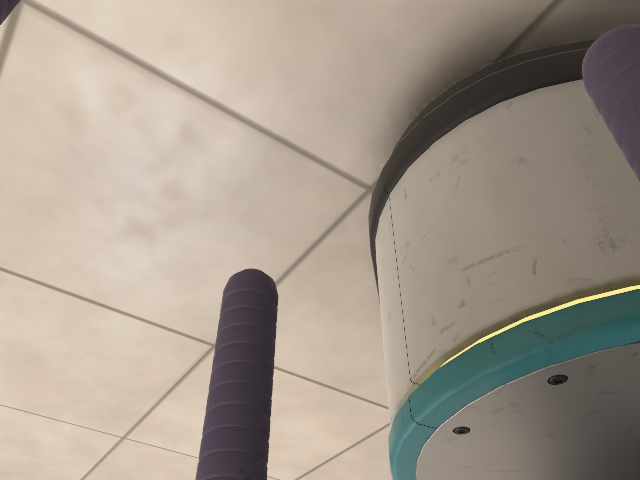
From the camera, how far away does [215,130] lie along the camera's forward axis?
1.535ft

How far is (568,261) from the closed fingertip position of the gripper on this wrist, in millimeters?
165

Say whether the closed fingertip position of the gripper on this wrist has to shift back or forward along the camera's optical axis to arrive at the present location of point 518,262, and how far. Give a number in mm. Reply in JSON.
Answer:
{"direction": "forward", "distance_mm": 130}

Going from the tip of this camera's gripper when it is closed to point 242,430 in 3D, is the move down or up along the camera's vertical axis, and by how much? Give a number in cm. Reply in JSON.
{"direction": "down", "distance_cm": 7.8}

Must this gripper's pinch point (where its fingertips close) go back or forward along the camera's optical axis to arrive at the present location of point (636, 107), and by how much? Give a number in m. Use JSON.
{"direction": "back", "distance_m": 0.034}

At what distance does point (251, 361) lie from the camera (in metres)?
0.153

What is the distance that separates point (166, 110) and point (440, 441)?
1.042ft

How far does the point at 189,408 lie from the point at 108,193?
397 mm

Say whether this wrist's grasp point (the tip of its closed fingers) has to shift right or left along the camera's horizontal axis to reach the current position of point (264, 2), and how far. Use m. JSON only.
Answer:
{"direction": "left", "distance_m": 0.037}

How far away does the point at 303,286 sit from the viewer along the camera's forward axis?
2.001 feet

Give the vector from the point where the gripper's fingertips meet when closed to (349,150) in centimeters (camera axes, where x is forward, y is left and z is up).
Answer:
(34.4, -2.6, 4.2)

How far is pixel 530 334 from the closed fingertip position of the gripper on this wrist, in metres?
0.154

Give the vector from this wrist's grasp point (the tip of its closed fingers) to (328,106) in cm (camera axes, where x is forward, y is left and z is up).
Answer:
(31.4, -0.8, 7.2)

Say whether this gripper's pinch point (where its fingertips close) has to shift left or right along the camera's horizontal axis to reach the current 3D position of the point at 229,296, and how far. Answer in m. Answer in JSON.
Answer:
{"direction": "left", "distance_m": 0.025}

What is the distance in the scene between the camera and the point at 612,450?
29.8 centimetres

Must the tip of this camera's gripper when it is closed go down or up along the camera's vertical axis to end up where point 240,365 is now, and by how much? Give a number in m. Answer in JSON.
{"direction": "down", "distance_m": 0.065}

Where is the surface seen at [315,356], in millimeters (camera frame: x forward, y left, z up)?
(706, 6, -143)

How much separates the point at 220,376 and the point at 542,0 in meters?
0.358

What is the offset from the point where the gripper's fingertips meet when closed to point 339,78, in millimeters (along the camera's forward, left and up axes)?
(296, -16, 89)

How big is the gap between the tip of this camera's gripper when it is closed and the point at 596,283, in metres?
0.164
